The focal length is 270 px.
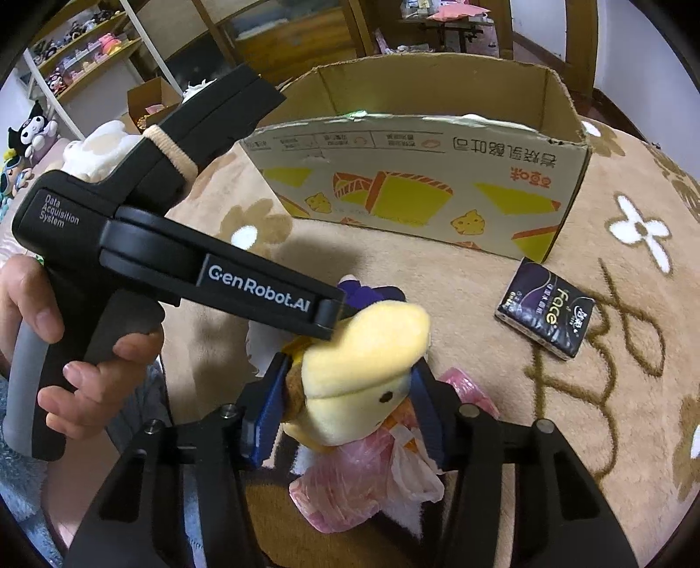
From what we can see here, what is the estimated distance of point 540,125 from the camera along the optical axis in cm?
17.3

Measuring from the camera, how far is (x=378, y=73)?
8.11 inches

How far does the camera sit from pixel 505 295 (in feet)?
0.49

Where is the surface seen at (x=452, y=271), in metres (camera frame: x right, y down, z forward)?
(0.077, -0.014, 0.191)

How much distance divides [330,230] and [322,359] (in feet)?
0.54

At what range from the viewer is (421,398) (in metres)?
0.09

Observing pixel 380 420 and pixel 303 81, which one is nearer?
pixel 380 420

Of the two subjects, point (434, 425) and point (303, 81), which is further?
point (303, 81)

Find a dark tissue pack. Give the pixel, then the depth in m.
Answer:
(547,315), 0.134 m

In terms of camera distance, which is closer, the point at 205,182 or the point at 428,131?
the point at 428,131

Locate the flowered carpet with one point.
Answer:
[635, 393]

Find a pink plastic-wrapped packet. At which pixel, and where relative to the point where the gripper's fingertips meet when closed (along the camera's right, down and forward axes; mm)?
[346, 485], offset (-3, 72, -7)

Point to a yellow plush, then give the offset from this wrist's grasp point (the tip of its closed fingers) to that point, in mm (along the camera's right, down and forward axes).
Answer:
(363, 350), offset (4, -14, -30)

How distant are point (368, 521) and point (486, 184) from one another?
223mm

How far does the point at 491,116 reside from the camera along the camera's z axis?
0.647ft

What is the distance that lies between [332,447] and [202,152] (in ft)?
0.49

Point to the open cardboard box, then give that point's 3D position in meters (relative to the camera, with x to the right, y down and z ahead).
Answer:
[416, 175], at (0.042, -0.071, 0.153)

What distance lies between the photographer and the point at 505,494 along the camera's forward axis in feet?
0.36

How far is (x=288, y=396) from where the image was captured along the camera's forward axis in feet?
0.35

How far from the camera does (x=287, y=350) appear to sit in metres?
0.12

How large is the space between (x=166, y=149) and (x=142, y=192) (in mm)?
17

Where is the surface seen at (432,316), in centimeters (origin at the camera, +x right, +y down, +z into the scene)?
(5.7, 1.8, 18.1)
